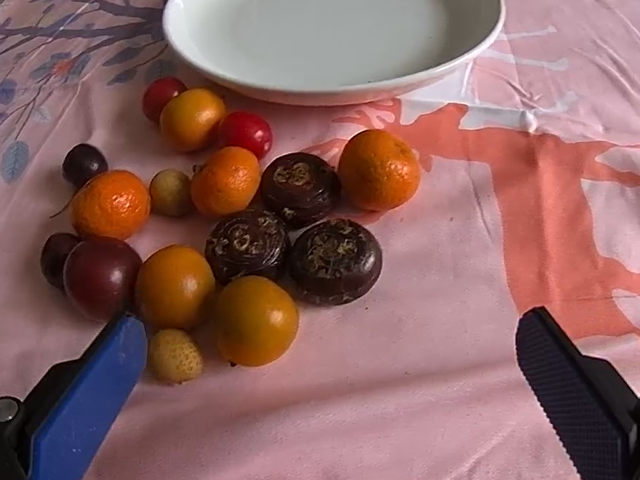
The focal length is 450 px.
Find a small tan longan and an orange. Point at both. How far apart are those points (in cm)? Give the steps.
Small tan longan: at (175, 356), depth ≈ 16.6 cm
Orange: at (255, 321), depth ≈ 16.8 cm
Offset across the image ≈ 3.8 cm
Depth offset = 16.8 - 16.6 = 0.2 cm
Total distance = sqrt(offset across the image^2 + depth offset^2) = sqrt(3.8^2 + 0.2^2) = 3.8 cm
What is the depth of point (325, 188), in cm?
22.0
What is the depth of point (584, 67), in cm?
29.1
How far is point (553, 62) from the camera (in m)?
0.296
